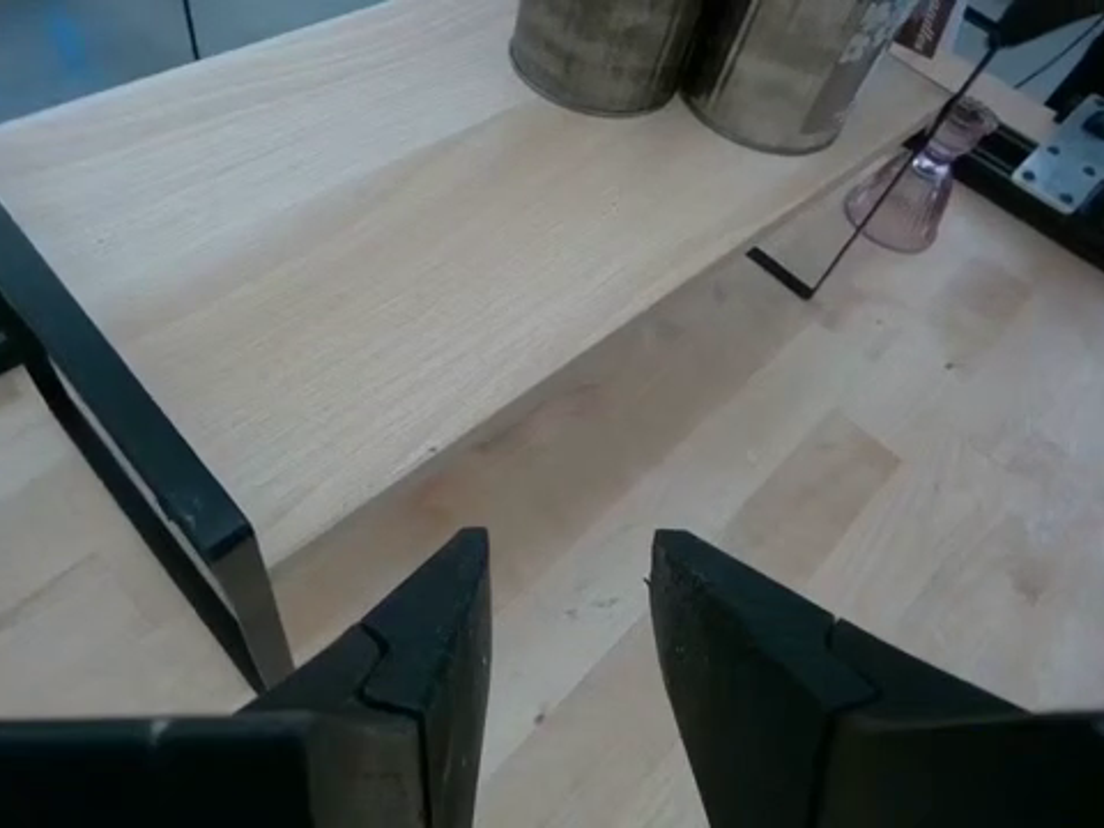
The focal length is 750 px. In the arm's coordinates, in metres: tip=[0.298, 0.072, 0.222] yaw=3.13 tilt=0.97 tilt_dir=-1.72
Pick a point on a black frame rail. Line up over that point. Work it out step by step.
Black frame rail: at (180, 509)
Going straight down, the gripper lands at: (408, 792)
Gap right in the picture ≈ -0.068 m
Gap up in the picture ≈ 0.029 m
Picture right, in the arm's axes = (cos(yaw), sin(yaw)) = (cos(3.13), sin(3.13)) = (-1.000, 0.012)
Picture up, in the arm's axes = (-sin(yaw), cos(yaw)) = (-0.012, -1.000)
Move = gap right * picture right + gap up * picture up = -0.068 * (-1.000, 0.012) + 0.029 * (-0.012, -1.000) = (0.068, -0.030) m
Goal = tip + move = (0.298, 0.072) + (0.068, -0.030) = (0.366, 0.042) m
Length of the move = sqrt(0.068^2 + (-0.030)^2) = 0.074 m
Lined up to begin with (within 0.02 m)? 0.074 >= 0.02, so no
